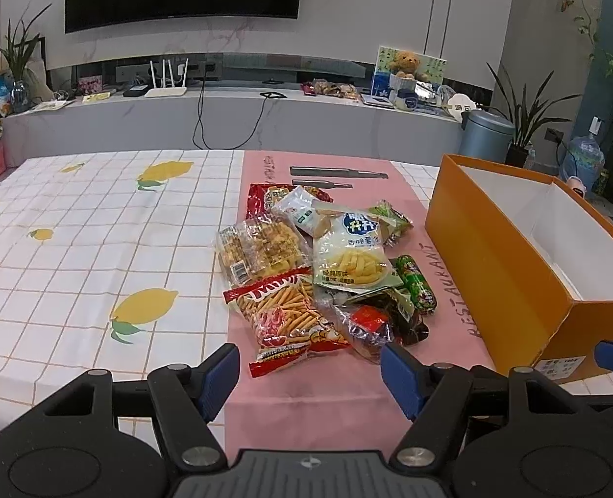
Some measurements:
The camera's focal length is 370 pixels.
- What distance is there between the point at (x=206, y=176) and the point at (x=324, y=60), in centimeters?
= 143.0
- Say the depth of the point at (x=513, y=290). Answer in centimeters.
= 29.0
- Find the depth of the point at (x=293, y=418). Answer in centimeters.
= 24.9
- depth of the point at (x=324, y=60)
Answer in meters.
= 1.695
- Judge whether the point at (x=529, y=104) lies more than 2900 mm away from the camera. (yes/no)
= No.
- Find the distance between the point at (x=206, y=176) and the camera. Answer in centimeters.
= 57.1
